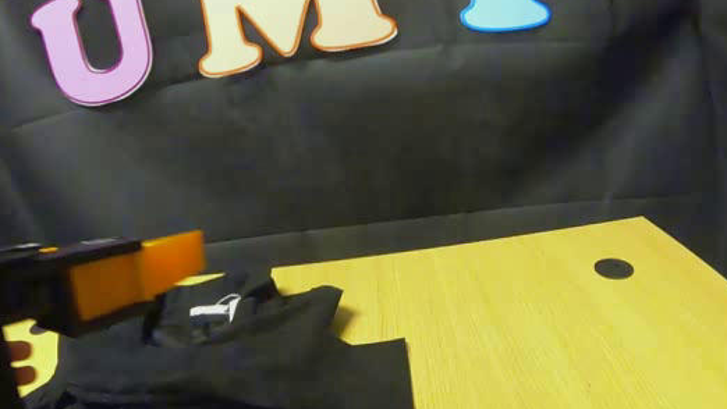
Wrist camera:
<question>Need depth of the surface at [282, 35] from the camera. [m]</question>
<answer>0.767 metres.</answer>
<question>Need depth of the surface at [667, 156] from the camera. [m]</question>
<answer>0.815 metres.</answer>
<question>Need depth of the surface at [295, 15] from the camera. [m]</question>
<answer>0.757 metres.</answer>
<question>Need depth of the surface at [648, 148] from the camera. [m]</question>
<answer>0.813 metres.</answer>
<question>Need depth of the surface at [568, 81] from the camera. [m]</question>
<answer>0.784 metres.</answer>
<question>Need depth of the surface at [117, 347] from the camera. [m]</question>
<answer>0.396 metres.</answer>
